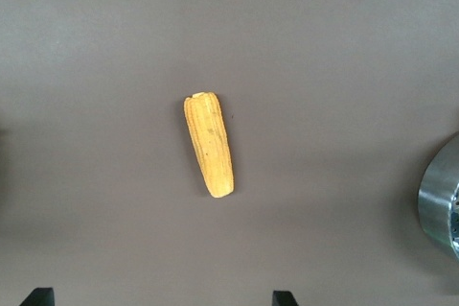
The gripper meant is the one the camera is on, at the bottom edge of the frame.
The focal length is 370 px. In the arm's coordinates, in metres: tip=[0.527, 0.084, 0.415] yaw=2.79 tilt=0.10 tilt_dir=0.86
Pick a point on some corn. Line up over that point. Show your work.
Corn: at (202, 107)
Spot straight below the gripper: (190, 147)
Error right in the image ~ 0.019 m
Error up in the image ~ 0.064 m
Image right, in the arm's axes = (cos(yaw), sin(yaw)) = (cos(2.79), sin(2.79)) = (-0.939, 0.344)
Image up, in the arm's axes = (-sin(yaw), cos(yaw)) = (-0.344, -0.939)
Move = error right * image right + error up * image up = 0.019 * (-0.939, 0.344) + 0.064 * (-0.344, -0.939) = (-0.040, -0.054) m
Goal = tip + move = (0.527, 0.084) + (-0.040, -0.054) = (0.487, 0.030) m
Length of the move = sqrt((-0.040)**2 + (-0.054)**2) = 0.067 m
Lined up before moving (within 0.02 m)? 0.067 >= 0.02, so no
